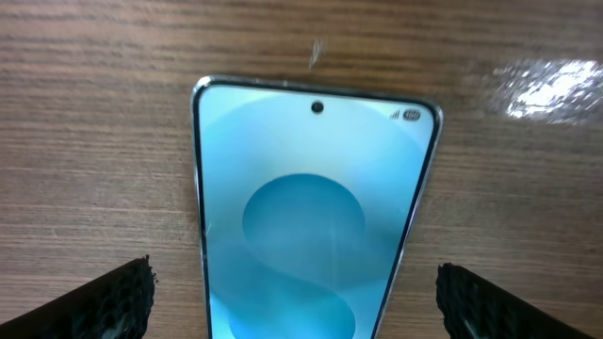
left/right distance from the fingertips to the phone near column 315, row 153
(in cm)
Answer: right by 0.5
